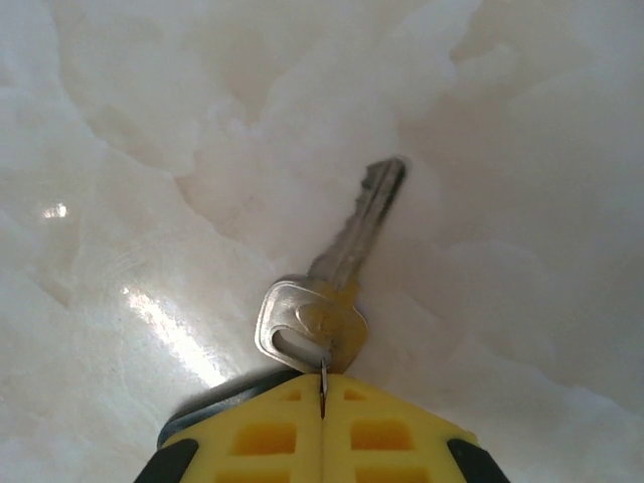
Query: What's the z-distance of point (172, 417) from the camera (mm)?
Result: 103 millimeters.
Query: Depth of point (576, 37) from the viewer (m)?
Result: 0.075 meters.
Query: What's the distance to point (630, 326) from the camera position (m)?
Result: 0.087 meters.
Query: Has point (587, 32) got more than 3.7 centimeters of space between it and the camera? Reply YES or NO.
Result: YES.
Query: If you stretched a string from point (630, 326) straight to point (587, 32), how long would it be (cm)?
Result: 6.3 centimeters.
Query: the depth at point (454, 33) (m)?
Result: 0.077 meters.
